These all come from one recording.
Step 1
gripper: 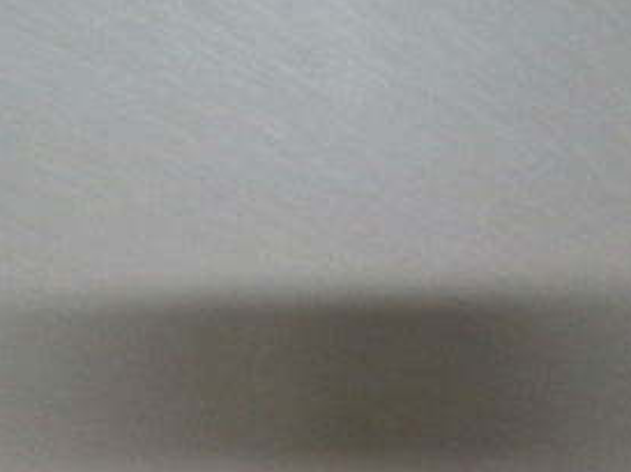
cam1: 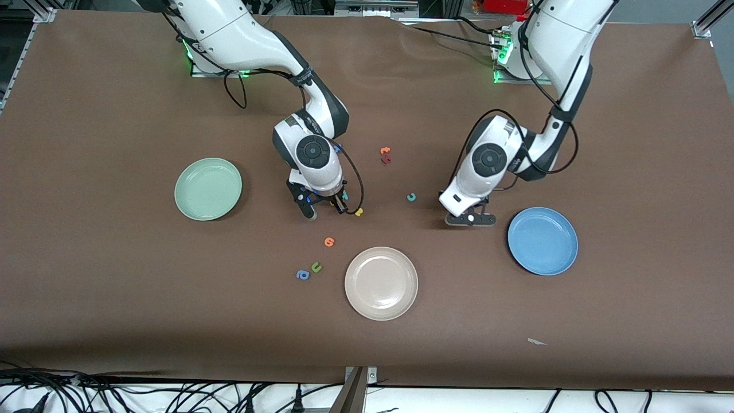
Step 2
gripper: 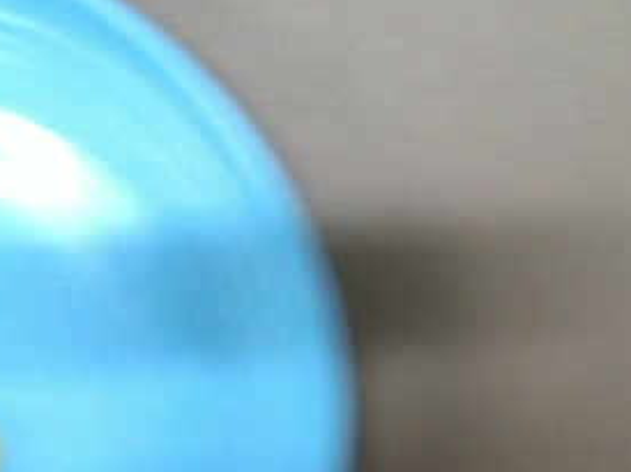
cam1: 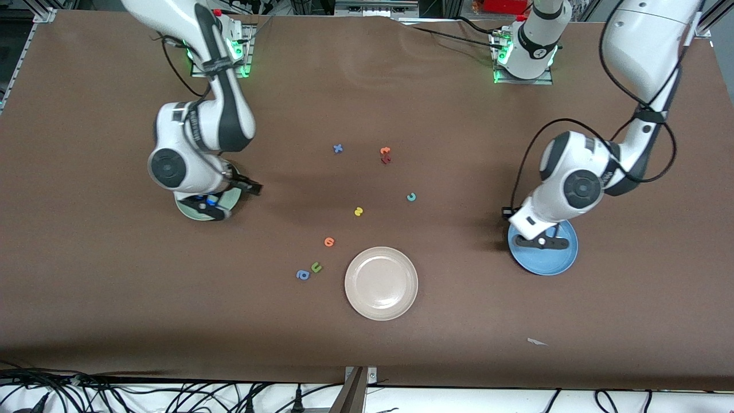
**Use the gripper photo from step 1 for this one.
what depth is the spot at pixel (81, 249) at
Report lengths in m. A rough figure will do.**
0.16 meters.

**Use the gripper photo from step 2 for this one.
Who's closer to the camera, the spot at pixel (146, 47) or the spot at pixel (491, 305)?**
The spot at pixel (146, 47).

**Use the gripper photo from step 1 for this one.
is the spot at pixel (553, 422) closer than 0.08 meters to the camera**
No.

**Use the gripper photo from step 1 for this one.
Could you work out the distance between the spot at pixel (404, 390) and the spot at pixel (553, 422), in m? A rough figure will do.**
0.03 meters.

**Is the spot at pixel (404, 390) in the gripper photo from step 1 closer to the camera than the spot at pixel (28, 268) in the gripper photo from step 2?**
Yes.

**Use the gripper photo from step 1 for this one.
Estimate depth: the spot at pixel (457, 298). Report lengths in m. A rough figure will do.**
0.16 meters.

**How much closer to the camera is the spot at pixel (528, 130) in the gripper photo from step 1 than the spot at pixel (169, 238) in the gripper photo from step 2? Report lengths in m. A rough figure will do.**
0.04 meters.

